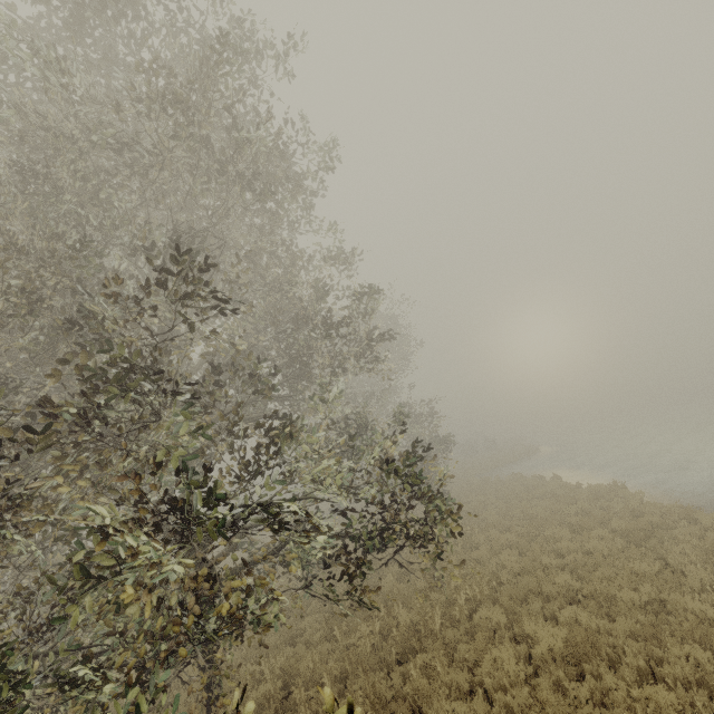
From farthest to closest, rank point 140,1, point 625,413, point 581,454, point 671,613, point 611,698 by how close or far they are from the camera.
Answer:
1. point 625,413
2. point 581,454
3. point 671,613
4. point 140,1
5. point 611,698

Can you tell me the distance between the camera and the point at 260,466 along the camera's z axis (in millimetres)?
5879

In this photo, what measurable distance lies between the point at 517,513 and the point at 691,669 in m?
12.1

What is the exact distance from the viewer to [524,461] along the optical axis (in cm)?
3478

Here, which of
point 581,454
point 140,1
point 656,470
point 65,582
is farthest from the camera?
point 581,454

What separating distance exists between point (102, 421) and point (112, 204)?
4925 millimetres

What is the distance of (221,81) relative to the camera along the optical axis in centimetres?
795

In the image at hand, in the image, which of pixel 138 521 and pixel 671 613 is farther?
pixel 671 613

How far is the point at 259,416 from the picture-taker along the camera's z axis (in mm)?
10641

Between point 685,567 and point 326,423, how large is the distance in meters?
10.0

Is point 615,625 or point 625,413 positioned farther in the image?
point 625,413

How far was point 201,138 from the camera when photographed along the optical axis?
271 inches

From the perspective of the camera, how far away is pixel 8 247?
505 centimetres

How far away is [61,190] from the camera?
21.3 feet

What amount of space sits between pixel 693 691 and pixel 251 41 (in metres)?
14.8

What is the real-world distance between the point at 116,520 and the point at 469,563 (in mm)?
12214

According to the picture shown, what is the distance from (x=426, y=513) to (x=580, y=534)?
8624 mm

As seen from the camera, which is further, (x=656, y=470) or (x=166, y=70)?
(x=656, y=470)

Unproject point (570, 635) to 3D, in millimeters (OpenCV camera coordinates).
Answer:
(4371, 5695, 7305)

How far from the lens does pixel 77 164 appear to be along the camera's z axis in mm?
6102

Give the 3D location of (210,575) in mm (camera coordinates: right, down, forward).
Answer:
(-1978, 2940, 4812)

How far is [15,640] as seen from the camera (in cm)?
339
